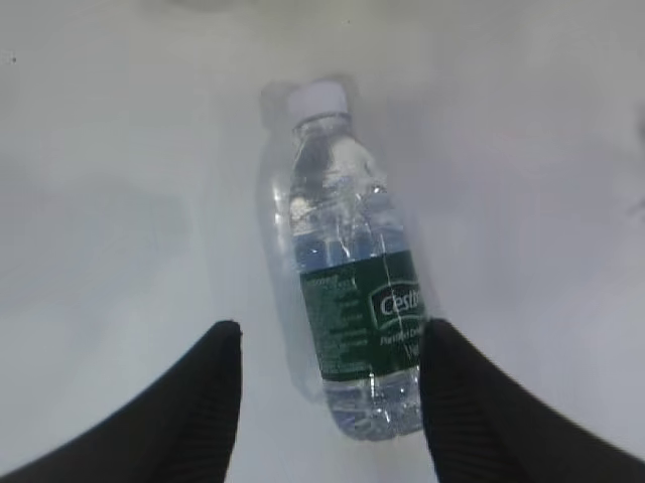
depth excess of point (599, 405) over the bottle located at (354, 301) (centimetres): 6.8
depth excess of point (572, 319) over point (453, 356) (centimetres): 20.5
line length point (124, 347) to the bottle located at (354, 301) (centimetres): 13.2
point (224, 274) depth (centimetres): 28.1
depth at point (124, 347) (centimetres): 27.1
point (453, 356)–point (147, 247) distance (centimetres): 21.9
